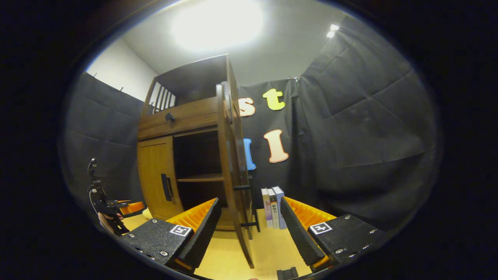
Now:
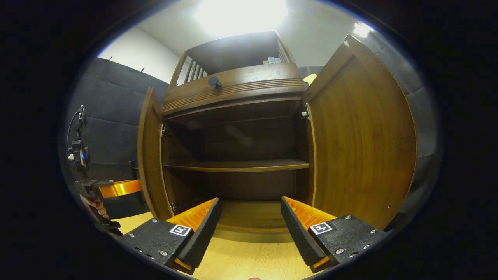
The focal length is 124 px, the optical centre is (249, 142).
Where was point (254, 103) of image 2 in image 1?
[195, 133]
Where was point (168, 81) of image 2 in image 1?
[145, 99]
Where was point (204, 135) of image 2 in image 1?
hidden
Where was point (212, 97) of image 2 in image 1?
[170, 129]
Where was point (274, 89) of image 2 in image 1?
[208, 121]
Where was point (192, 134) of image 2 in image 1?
hidden
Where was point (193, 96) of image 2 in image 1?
[157, 127]
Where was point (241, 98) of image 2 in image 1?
[187, 129]
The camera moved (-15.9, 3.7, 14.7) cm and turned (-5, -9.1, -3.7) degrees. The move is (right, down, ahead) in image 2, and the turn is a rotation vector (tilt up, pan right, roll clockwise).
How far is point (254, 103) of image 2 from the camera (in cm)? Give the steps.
Match in image 1: (195, 133)
Lens distortion: too large to triangulate
Depth by eye ~ 36.2 cm
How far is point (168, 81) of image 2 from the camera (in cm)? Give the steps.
Match in image 1: (145, 99)
Lens distortion: too large to triangulate
Depth by eye ~ 125.3 cm
